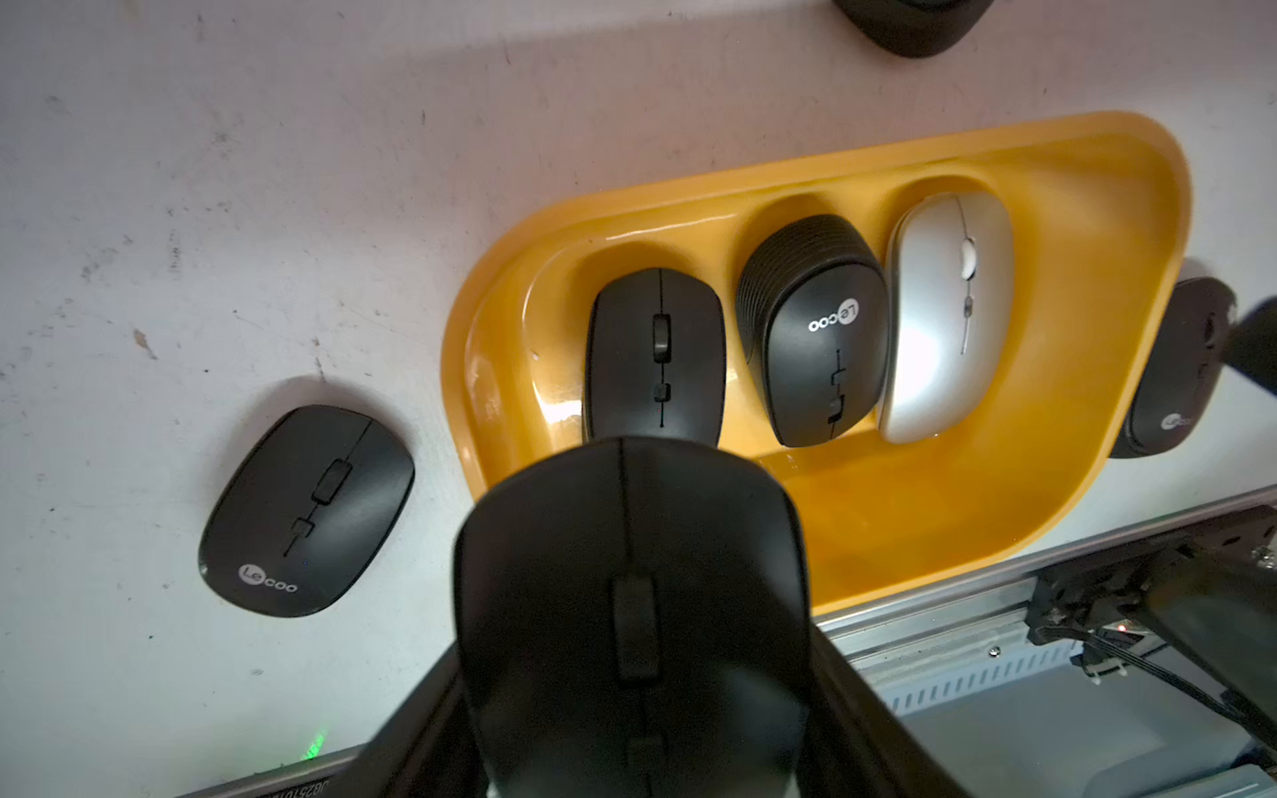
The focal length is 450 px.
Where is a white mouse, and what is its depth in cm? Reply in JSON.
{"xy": [951, 259], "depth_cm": 18.2}
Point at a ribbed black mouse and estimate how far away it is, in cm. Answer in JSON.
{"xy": [813, 306], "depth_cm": 16.7}
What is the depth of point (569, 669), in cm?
6.9
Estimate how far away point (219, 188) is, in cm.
14.8
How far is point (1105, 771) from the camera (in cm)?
47.7
